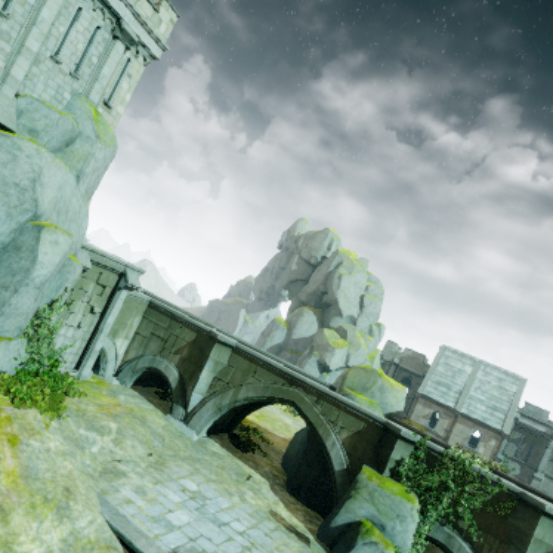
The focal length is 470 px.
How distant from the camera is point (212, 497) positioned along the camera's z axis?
1702cm

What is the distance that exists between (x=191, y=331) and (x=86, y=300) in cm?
557

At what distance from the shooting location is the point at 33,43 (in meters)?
15.6

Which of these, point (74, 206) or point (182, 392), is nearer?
point (74, 206)

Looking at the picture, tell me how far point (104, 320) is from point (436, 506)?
16.4 metres

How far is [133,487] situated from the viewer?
1488cm

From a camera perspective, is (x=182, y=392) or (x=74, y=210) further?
(x=182, y=392)

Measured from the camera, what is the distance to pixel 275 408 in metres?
40.1

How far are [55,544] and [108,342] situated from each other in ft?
45.3

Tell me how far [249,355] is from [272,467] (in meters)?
5.81

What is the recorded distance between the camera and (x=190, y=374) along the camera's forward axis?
23.7 metres

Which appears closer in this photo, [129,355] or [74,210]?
[74,210]

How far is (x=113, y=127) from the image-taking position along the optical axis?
65.4ft

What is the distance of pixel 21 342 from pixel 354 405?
43.9 feet

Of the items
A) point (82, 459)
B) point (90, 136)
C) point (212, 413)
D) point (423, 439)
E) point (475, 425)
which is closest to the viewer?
point (82, 459)

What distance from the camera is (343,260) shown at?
58.0 m

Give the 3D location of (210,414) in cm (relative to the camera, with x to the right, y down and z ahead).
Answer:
(-326, 669, 2266)

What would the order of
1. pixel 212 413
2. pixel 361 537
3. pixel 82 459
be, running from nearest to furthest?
pixel 82 459
pixel 361 537
pixel 212 413

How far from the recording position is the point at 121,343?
982 inches

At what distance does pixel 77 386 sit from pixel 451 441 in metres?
39.2

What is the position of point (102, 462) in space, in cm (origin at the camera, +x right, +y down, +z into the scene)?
(-588, 624, 1549)

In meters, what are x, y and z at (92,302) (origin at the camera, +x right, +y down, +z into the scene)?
(-8.67, 1.22, 21.51)

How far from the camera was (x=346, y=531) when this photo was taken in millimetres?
17452
